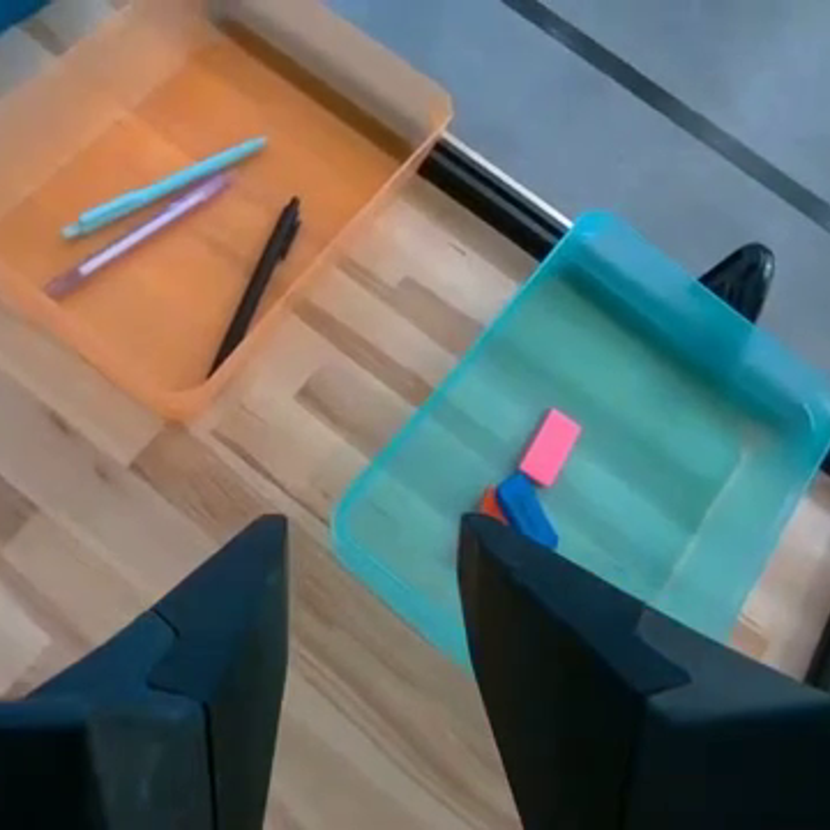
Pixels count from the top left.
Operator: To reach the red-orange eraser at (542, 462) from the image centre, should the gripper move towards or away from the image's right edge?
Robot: towards
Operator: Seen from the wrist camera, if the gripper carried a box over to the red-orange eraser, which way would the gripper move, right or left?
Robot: right
